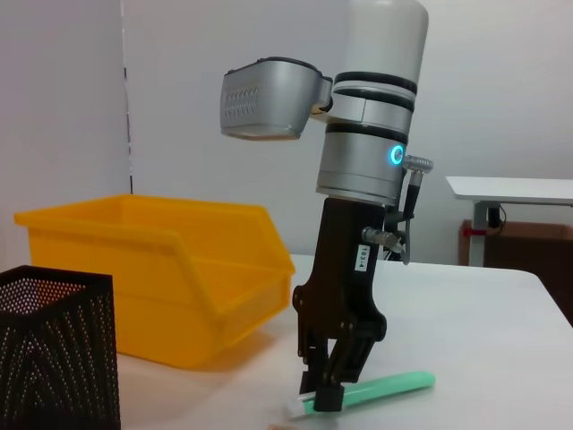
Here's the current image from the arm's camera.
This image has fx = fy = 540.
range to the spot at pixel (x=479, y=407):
15.7 in
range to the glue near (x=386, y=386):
16.0 in
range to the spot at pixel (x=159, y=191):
34.9 in
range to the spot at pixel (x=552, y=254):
94.6 in
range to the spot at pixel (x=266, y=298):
19.0 in
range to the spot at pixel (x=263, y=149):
33.0 in
